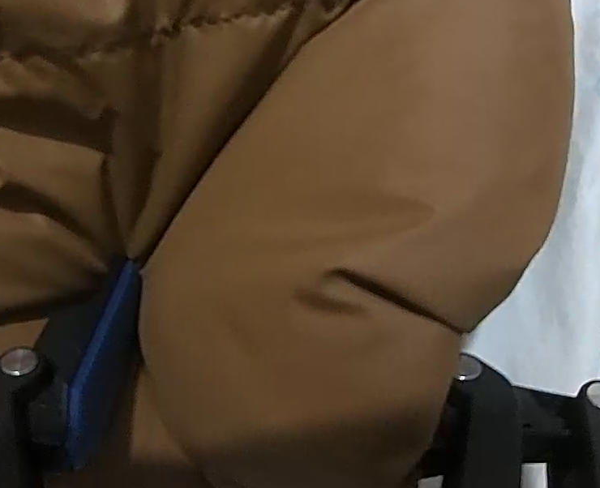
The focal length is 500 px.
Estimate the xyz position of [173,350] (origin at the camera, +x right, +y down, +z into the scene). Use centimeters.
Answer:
(-2.3, 2.1, 9.1)

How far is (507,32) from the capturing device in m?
0.078

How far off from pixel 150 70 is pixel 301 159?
31 millimetres

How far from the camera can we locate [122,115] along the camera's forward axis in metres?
0.083

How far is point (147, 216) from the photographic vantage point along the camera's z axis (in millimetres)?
99

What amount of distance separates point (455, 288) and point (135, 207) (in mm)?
63

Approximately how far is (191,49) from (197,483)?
85 millimetres

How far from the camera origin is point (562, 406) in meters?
0.082

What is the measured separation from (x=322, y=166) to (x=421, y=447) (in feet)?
0.157

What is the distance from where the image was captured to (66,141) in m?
0.083

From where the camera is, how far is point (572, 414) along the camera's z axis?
3.06 inches

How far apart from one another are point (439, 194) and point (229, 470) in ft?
0.191

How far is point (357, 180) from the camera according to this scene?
0.077 meters

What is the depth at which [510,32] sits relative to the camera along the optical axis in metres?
0.078

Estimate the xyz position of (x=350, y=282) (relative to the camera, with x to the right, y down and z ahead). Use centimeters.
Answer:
(0.7, 0.6, 7.3)

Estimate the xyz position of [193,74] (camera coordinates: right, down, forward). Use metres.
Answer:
(-0.019, -0.030, 0.083)

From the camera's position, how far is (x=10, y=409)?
0.067m

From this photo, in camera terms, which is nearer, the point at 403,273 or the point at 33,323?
the point at 403,273

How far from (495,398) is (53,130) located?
0.299ft
